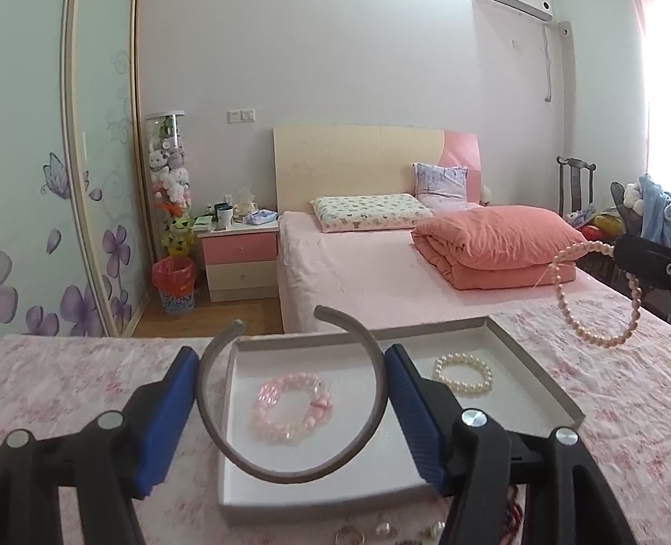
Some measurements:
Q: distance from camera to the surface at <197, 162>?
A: 6.6 feet
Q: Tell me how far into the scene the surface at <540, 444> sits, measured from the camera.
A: 0.2 feet
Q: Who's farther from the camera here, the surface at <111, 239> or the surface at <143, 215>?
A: the surface at <143, 215>
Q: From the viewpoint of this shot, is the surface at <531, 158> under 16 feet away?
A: yes
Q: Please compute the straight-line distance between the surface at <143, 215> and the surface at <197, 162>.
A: 1.6 feet
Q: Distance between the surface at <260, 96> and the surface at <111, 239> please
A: 4.1 feet
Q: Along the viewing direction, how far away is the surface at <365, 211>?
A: 6.2 feet
